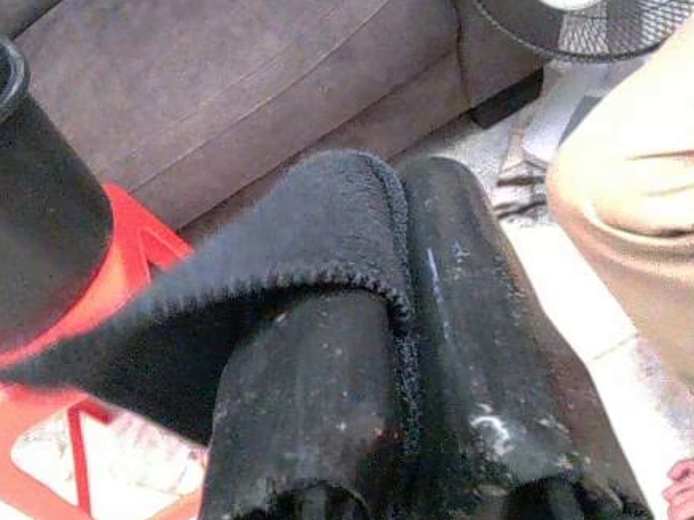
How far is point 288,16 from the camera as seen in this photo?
2.767 feet

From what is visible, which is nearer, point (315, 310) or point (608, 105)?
point (315, 310)

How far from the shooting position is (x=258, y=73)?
843mm

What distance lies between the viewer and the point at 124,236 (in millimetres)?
651

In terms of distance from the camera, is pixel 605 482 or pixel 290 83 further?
pixel 290 83

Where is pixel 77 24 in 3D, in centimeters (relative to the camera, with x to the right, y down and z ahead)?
(-44.7, -39.1, 102.6)

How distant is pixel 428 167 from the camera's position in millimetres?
88

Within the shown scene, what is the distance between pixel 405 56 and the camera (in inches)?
35.67

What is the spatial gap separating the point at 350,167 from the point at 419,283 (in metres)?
0.020

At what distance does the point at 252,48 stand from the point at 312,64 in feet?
0.273

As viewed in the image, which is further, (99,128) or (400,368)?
(99,128)

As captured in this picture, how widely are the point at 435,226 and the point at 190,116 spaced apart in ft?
2.703

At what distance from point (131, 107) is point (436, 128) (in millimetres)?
491

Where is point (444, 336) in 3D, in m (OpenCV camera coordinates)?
(0.009, 0.007, 0.061)

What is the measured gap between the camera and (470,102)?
3.462 feet

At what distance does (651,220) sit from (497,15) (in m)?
0.489

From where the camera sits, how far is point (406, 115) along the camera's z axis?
1.007m

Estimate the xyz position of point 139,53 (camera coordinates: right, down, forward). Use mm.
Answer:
(-298, -297, 895)

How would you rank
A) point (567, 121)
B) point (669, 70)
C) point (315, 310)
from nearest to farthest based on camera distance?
point (315, 310) → point (669, 70) → point (567, 121)

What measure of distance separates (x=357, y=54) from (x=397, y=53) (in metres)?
0.062

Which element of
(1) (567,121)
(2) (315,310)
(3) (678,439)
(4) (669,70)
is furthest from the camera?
(1) (567,121)

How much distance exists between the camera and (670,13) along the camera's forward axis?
0.771 m

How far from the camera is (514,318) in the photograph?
0.062m
